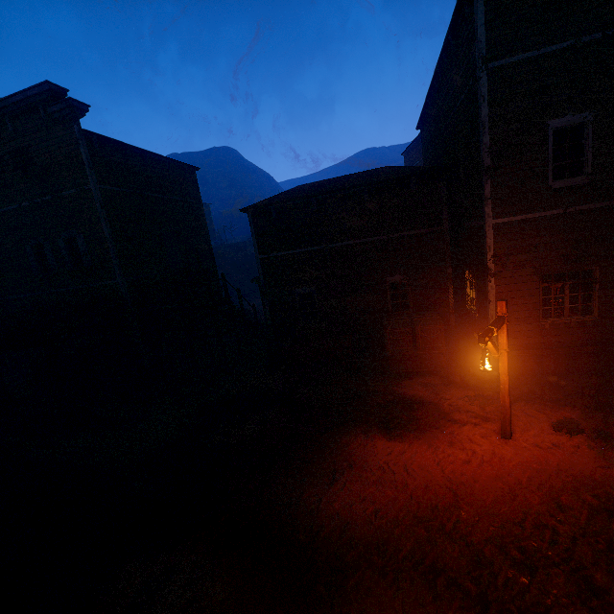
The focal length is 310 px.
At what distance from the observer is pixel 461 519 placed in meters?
5.57

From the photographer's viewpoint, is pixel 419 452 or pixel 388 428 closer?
pixel 419 452

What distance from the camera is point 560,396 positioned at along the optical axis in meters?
8.52

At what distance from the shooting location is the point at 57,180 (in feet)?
43.1

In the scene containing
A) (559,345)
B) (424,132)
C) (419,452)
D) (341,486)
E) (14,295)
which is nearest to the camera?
(341,486)

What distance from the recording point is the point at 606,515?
5215 mm

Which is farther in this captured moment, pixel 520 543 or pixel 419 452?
pixel 419 452

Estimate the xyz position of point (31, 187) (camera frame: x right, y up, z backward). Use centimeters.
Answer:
(-1216, 527, -1354)

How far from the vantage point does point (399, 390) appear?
405 inches

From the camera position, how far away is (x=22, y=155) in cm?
1325

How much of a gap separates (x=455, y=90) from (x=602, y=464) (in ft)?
38.2

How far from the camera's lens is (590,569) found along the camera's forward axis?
14.8 feet

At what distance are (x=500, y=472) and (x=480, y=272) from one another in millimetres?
6054

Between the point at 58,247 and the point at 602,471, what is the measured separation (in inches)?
778

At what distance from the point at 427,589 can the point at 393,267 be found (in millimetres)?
10121

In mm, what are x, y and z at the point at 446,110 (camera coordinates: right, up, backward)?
(5513, 7749, -12125)

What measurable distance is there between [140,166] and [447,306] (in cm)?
1597

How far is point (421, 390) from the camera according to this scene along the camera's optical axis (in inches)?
396

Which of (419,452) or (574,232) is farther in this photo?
(574,232)

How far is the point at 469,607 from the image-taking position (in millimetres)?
4301

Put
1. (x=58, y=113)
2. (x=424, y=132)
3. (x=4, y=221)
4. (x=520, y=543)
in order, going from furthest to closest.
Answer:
(x=424, y=132), (x=4, y=221), (x=58, y=113), (x=520, y=543)

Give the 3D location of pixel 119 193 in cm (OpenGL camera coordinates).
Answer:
(-852, 517, -1395)

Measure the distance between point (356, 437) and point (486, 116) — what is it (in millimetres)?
9397
